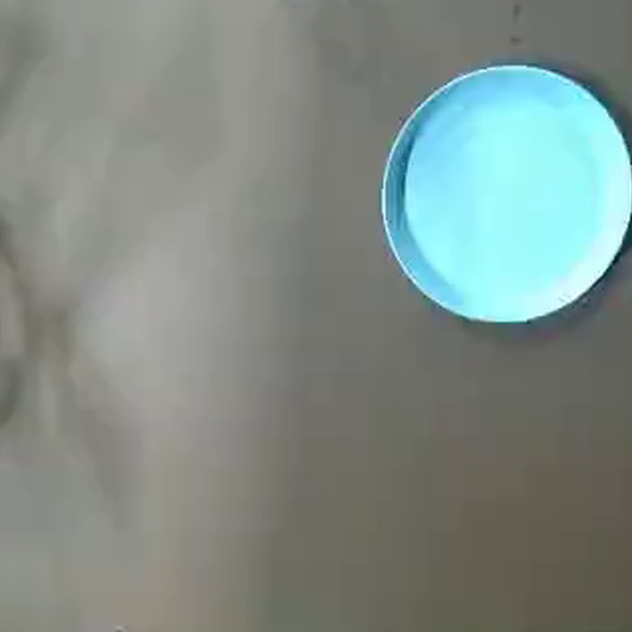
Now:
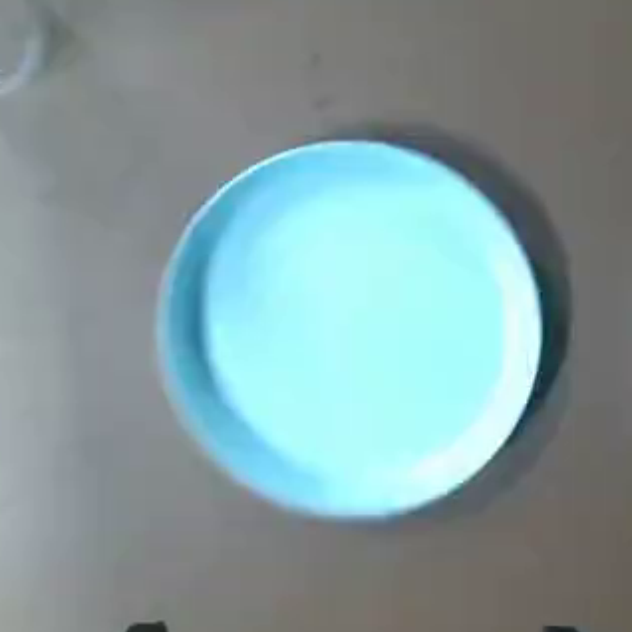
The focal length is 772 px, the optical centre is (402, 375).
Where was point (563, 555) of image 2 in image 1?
[613, 370]
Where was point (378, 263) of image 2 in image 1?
[533, 153]
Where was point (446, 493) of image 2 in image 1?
[547, 315]
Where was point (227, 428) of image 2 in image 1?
[411, 250]
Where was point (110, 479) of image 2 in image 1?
[320, 276]
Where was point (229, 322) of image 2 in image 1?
[426, 178]
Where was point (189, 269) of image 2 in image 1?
[410, 137]
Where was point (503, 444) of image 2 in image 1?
[589, 288]
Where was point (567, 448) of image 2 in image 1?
[629, 297]
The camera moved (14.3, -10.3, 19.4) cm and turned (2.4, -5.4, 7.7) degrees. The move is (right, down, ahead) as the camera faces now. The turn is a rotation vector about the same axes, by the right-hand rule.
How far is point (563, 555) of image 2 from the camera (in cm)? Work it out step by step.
Same point in image 1: (613, 370)
Lens distortion: small
With the camera's turn undone = (613, 370) rotated by (-2.4, 5.4, -7.7) degrees = (693, 369)
Parallax in y = 369 − 555 = -186 px
Pixels from centre = 369 − 375 = -6 px
Depth = (focal length × move down − pixels from centre × move ahead) / parallax = (772 × (-10.3) − (-6) × 19.4) / (-186) = (-7951.6 − (-116.4)) / (-186) = -7835.2 / (-186) = 42.1 cm
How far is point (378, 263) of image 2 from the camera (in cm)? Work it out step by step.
Same point in image 1: (533, 153)
Lens distortion: small
With the camera's turn undone = (533, 153) rotated by (-2.4, 5.4, -7.7) degrees = (578, 163)
Parallax in x = 578 − 378 = 200 px
Pixels from centre = 578 − 402 = 176 px
Depth = (focal length × move right − pixels from centre × move ahead) / parallax = (772 × 14.3 − 176 × 19.4) / 200 = (11039.6 − 3414.4) / 200 = 7625.2 / 200 = 38.1 cm
